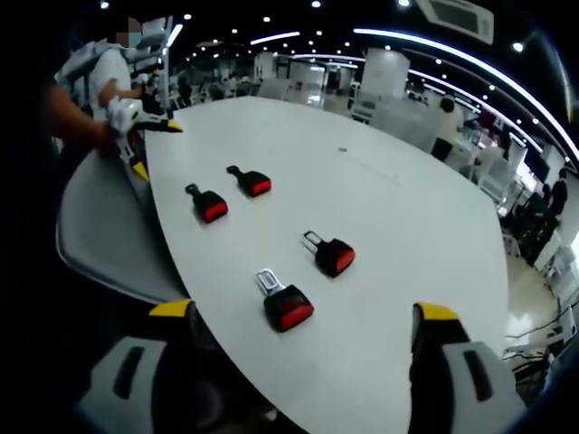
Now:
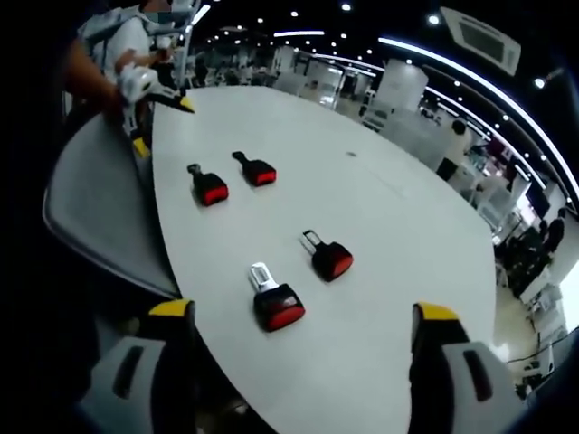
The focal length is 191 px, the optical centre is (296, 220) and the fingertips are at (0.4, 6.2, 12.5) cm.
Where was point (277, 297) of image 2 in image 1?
[285, 299]
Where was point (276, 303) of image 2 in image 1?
[285, 304]
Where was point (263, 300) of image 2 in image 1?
[273, 303]
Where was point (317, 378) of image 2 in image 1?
[332, 372]
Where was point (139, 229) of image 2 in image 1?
[148, 252]
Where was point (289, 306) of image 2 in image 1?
[297, 305]
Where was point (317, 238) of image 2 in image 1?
[318, 237]
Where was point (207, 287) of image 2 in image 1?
[219, 296]
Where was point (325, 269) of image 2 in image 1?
[329, 266]
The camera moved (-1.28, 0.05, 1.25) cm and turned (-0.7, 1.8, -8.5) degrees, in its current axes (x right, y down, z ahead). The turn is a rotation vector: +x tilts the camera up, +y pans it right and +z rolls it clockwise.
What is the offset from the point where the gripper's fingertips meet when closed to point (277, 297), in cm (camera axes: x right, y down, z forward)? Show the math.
In image 1: (285, 299)
Lens distortion: small
Corrected for the turn = (285, 299) rotated by (0.7, -1.8, 8.5) degrees = (268, 294)
Disparity in x = 268 - 277 = -9 px, too small to triangulate
Depth ≈ 20.6 cm
Right of the camera ≈ -2.2 cm
Down from the camera ≈ 8.9 cm
From the fingertips = (right, down, depth) - fingertips = (-2.2, 8.9, 20.6) - (0.4, 6.2, 12.5) = (-2.6, 2.7, 8.1) cm
Between the fingers? no
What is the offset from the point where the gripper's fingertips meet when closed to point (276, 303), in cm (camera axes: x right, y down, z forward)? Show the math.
In image 1: (285, 304)
Lens distortion: small
Corrected for the turn = (285, 304) rotated by (0.7, -1.8, 8.5) degrees = (267, 299)
Disparity in x = 267 - 276 = -9 px, too small to triangulate
Depth ≈ 20.0 cm
Right of the camera ≈ -2.3 cm
Down from the camera ≈ 9.4 cm
From the fingertips = (right, down, depth) - fingertips = (-2.3, 9.4, 20.0) - (0.4, 6.2, 12.5) = (-2.7, 3.2, 7.5) cm
Between the fingers? no
